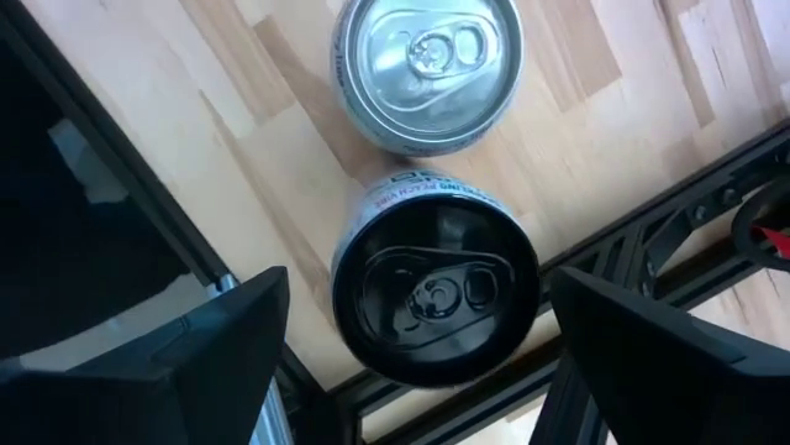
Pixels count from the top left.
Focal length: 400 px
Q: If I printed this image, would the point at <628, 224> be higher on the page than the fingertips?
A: yes
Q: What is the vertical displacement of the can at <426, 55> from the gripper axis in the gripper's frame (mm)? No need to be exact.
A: 60 up
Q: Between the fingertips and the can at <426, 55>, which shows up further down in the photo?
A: the fingertips
